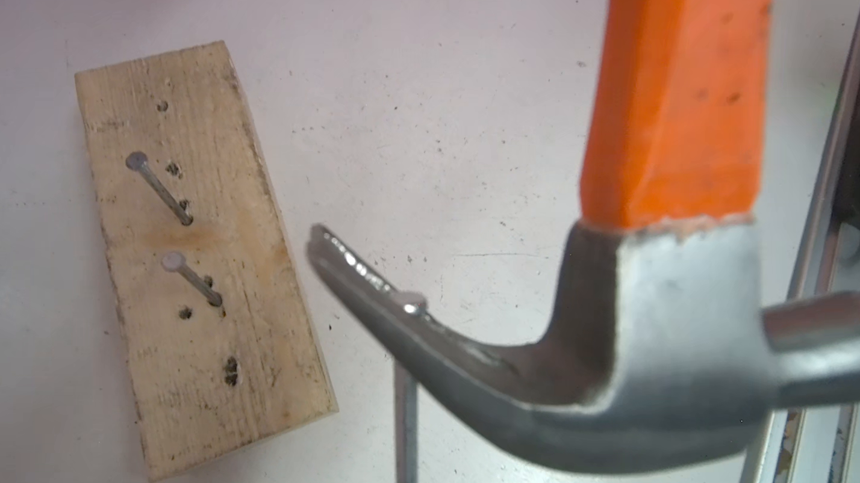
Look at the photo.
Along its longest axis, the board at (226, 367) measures 199 millimetres.
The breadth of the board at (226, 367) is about 80 millimetres.
